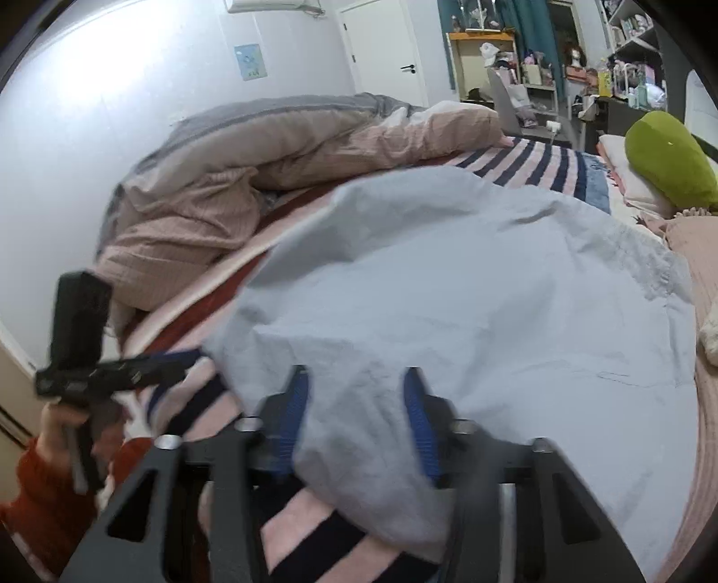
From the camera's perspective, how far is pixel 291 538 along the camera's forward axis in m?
0.143

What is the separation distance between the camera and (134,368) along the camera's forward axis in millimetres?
150

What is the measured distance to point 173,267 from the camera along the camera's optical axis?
44.6 cm

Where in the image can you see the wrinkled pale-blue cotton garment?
(470,292)

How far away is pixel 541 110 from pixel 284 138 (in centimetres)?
251.4

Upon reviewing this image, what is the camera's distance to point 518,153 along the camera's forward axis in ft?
2.248

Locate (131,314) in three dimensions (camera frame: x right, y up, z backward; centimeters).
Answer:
(-46.4, -1.9, -44.1)

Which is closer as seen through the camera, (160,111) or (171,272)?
(171,272)

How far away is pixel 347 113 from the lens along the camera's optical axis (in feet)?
2.001

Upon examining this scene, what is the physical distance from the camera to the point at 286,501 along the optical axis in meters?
0.168

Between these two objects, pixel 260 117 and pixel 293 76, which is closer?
pixel 260 117

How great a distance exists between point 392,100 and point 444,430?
987 mm

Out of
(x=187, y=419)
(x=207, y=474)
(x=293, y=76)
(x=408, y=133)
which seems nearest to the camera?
(x=207, y=474)

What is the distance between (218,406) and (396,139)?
729 mm

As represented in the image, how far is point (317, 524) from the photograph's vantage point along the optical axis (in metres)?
0.149

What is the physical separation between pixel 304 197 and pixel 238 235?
0.198m

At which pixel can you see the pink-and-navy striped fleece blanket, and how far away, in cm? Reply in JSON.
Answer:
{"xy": [529, 164], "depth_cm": 59.5}

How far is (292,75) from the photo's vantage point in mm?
2113

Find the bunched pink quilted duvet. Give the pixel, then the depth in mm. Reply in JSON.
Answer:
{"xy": [251, 166], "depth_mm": 544}

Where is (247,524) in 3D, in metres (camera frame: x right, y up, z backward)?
(-0.022, -0.045, -0.040)
